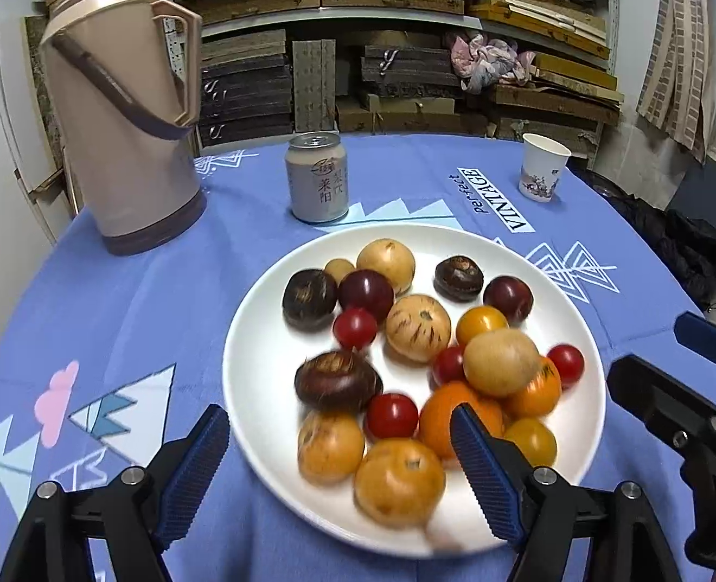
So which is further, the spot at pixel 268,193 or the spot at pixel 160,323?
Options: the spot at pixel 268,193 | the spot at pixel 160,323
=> the spot at pixel 268,193
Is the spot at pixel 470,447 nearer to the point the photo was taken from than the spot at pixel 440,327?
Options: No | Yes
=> Yes
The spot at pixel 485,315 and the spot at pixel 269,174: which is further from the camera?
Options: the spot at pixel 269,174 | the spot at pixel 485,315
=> the spot at pixel 269,174
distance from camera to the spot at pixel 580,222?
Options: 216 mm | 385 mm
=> 385 mm
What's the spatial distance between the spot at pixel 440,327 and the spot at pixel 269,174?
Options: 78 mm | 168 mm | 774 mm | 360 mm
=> 360 mm
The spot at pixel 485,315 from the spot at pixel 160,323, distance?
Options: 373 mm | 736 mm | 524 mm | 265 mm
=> 265 mm
